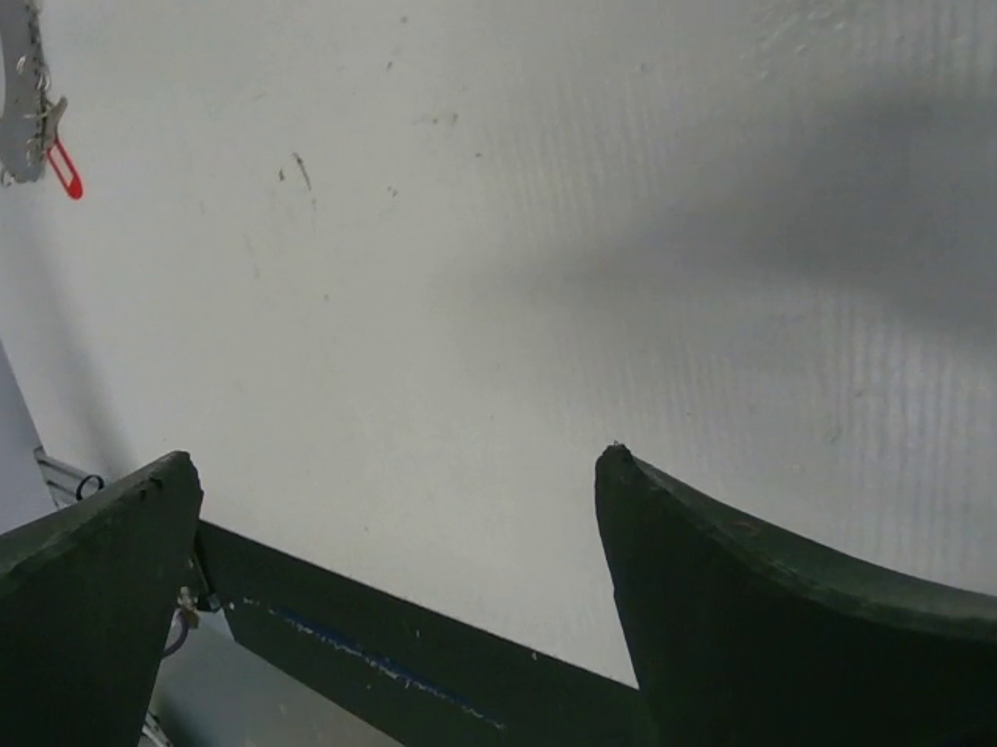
Query: How much approach distance remains between the fingertips and the black base bar at pixel (x=410, y=655)? Round it. Reply in plain English.
Result: The black base bar at pixel (x=410, y=655): 4 centimeters.
